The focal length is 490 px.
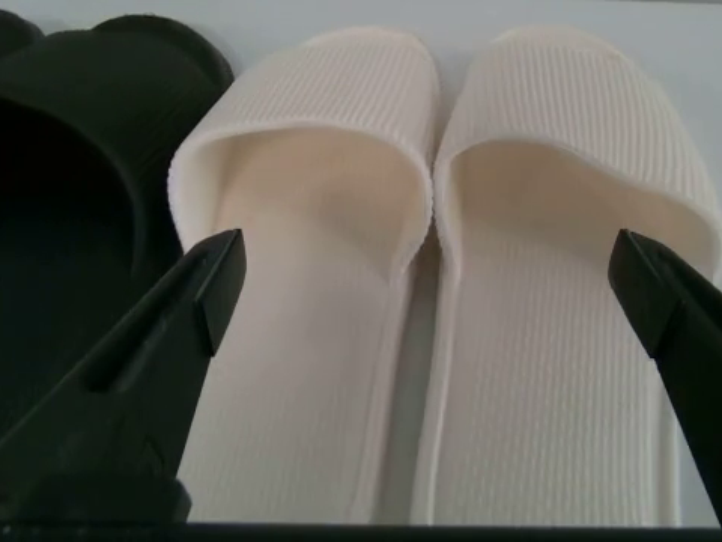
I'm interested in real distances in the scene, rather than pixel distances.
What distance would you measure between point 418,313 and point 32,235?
0.733 ft

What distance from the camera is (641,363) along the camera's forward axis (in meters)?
0.188

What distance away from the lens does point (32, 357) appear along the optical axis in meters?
0.265

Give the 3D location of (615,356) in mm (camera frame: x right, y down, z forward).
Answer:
(103, 34, 191)

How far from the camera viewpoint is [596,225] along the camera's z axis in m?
0.213

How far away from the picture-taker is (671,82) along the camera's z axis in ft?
0.804

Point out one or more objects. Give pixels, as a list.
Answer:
- cream slippers (309, 347)

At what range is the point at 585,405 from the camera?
18.3 cm

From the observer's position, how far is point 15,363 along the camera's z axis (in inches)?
10.44

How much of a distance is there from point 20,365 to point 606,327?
28.5 centimetres

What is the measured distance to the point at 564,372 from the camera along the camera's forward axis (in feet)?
0.630

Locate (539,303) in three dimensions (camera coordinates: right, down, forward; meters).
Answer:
(0.078, 0.014, 0.209)

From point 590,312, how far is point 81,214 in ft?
0.891

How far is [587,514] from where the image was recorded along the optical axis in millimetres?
165

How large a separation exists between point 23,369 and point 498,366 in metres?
0.237
